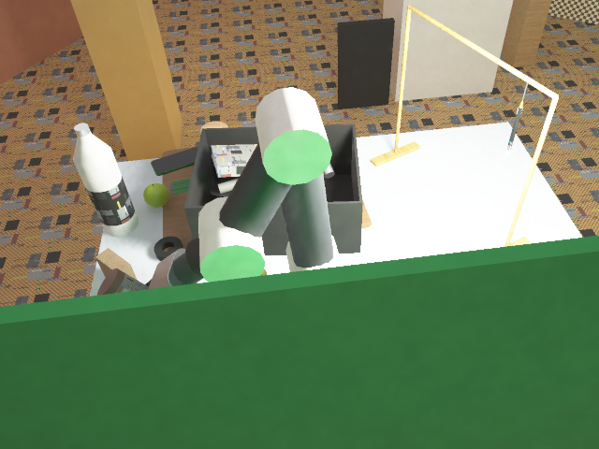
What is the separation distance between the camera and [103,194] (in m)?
1.303

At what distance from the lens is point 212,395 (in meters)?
0.644

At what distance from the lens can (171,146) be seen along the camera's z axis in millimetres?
2839

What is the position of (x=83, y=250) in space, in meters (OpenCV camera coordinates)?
(-0.977, 0.117, 2.494)

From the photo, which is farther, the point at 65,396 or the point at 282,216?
the point at 282,216

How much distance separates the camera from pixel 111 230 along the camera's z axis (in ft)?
4.572

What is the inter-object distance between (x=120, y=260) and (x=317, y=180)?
59.3 cm

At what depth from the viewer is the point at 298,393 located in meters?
0.665

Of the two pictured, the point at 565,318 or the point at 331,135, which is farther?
the point at 331,135

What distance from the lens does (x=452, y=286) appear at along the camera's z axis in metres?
0.541

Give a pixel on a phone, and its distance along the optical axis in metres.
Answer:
(174,162), 1.597 metres

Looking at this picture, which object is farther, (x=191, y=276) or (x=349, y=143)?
(x=349, y=143)

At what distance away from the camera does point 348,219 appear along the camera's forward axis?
1241 millimetres

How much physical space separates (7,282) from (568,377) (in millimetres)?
2325

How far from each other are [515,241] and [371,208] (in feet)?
1.216

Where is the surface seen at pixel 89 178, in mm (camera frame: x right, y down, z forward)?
(-484, -107, 1267)

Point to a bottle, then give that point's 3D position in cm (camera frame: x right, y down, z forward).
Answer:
[104,183], at (-45.6, -9.5, 128.5)

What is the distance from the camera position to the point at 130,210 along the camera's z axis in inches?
54.63

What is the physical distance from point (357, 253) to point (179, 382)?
0.772 metres
